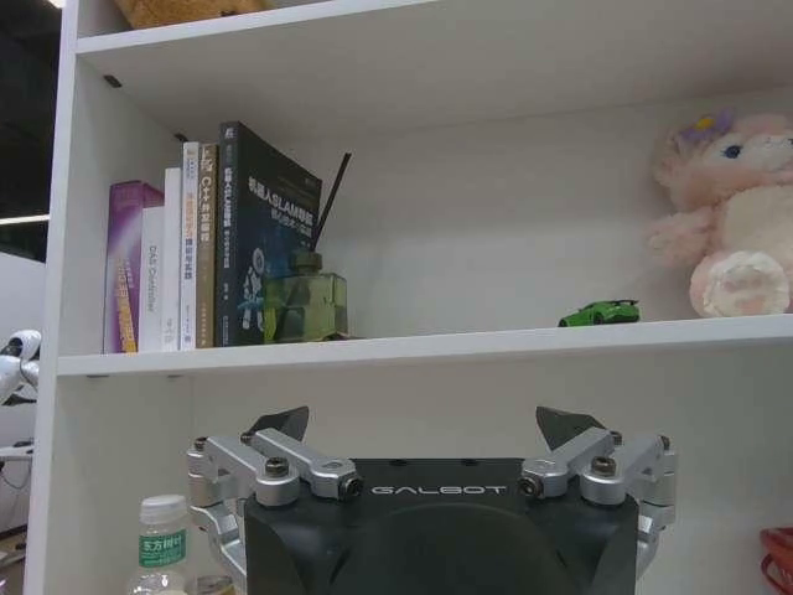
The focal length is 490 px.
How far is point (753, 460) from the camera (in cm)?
58.0
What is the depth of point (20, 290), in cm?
378.1
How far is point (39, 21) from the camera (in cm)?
377.4
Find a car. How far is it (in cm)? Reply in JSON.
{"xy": [600, 311], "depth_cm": 42.5}
